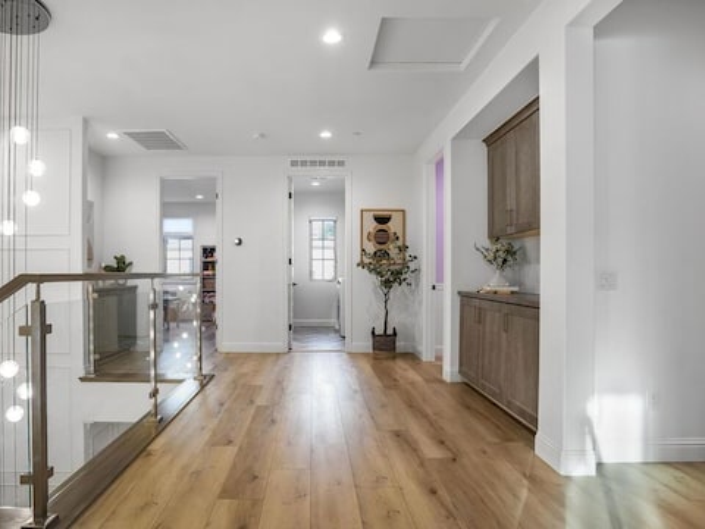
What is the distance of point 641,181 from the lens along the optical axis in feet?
9.46

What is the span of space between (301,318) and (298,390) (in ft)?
15.8

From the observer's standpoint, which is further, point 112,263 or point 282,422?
point 112,263

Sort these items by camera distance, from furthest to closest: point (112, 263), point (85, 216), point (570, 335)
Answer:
point (112, 263), point (85, 216), point (570, 335)

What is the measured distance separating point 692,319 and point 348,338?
3.91m

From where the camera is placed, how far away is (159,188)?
6128mm

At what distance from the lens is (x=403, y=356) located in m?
6.00

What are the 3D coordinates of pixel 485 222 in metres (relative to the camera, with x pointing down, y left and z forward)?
(-0.40, -1.27, 4.66)

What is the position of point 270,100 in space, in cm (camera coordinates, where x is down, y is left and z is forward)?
(-149, 75, 426)

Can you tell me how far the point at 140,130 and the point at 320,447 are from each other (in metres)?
3.94

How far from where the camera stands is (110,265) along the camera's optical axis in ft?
19.7

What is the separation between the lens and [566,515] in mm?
2332

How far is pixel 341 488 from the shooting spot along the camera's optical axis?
248 centimetres

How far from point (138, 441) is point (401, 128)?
393 centimetres

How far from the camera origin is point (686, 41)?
2.95 metres

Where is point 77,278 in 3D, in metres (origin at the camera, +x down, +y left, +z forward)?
(0.07, 1.38, 2.26)

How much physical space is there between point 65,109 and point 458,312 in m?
4.29

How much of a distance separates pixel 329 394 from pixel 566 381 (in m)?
2.04

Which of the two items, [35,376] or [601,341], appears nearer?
[35,376]

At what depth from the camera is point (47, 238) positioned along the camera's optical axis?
4781 mm

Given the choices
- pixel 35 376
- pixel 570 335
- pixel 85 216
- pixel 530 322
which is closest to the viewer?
pixel 35 376

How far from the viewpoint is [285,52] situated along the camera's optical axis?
3.38 m

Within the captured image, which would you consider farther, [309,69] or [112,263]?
[112,263]
